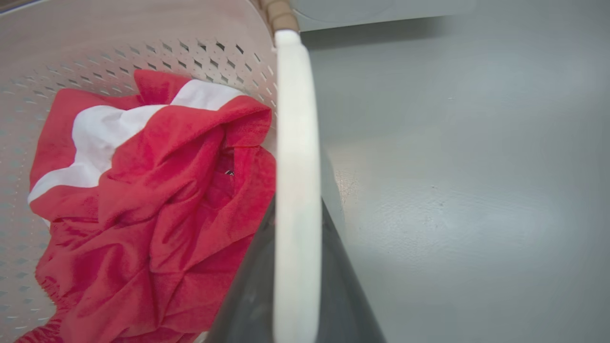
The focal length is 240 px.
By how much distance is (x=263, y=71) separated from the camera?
156 mm

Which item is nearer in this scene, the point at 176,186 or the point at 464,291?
the point at 176,186

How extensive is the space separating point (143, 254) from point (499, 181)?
0.248 metres

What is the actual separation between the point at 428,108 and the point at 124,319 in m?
0.253

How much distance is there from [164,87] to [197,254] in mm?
122

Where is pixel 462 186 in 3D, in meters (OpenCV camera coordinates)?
(0.123, -0.002, 0.181)

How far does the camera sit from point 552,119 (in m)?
0.172

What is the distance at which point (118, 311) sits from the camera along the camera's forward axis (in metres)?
0.122

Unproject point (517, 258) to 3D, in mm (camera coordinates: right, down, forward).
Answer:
(154, 51, 165)

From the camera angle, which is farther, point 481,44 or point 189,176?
point 481,44

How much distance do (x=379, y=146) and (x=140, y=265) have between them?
0.188m

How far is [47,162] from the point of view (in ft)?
0.571

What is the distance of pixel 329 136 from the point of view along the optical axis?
0.205 m

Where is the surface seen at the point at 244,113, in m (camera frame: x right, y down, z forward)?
(-0.039, -0.049, 0.149)

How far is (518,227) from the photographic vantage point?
0.168 meters

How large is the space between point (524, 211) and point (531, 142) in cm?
5.3

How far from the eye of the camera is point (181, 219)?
13.7cm

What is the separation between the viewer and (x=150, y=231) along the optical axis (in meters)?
0.135

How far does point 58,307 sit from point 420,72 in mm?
328

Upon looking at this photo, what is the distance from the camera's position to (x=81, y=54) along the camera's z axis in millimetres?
164

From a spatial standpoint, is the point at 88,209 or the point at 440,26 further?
the point at 440,26
